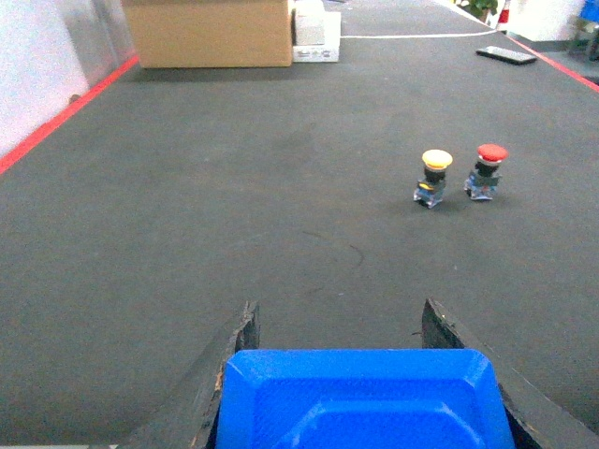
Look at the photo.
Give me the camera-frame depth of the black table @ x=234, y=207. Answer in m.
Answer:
about 0.588 m
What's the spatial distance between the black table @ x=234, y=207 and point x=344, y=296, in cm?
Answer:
about 24.2 cm
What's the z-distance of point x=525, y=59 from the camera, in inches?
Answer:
about 43.7 in
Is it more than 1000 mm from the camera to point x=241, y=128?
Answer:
no
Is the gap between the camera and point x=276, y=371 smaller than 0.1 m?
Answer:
yes
